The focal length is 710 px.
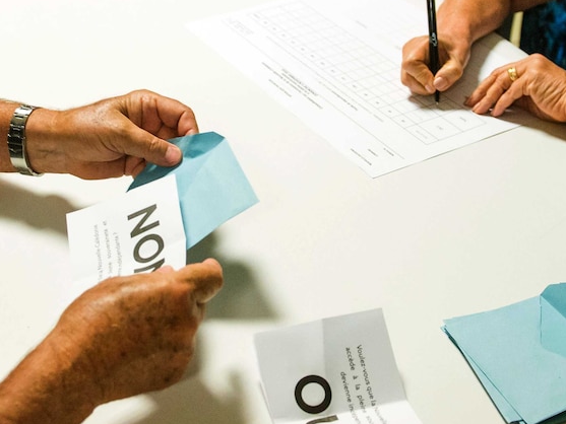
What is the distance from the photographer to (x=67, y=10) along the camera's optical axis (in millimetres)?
1357

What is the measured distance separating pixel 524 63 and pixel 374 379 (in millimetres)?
616

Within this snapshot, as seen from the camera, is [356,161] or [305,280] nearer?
[305,280]

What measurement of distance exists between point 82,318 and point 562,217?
59cm

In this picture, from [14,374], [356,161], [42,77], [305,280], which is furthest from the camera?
[42,77]

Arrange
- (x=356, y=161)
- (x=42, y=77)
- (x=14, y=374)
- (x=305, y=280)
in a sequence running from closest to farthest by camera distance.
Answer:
1. (x=14, y=374)
2. (x=305, y=280)
3. (x=356, y=161)
4. (x=42, y=77)

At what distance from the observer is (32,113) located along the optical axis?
953 millimetres

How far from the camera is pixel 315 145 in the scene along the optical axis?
1.01 meters

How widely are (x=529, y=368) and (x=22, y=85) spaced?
0.88 m

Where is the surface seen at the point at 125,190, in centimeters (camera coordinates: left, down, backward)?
(21, -3, -94)

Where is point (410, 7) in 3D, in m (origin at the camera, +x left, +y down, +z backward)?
(-0.24, -0.39, -1.36)

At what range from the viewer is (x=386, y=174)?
96 cm

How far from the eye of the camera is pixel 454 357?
2.35 feet

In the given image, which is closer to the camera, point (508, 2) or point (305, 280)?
point (305, 280)

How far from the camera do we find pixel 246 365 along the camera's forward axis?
72 cm

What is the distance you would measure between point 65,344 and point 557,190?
0.64 meters

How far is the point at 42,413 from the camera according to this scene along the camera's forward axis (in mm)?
621

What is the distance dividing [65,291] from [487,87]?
27.0 inches

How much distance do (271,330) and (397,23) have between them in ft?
2.58

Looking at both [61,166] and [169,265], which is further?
[61,166]

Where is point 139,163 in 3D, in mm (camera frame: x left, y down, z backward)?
(182, -61, -908)

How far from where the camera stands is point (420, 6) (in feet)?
4.45

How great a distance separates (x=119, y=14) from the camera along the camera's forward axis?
1.34m
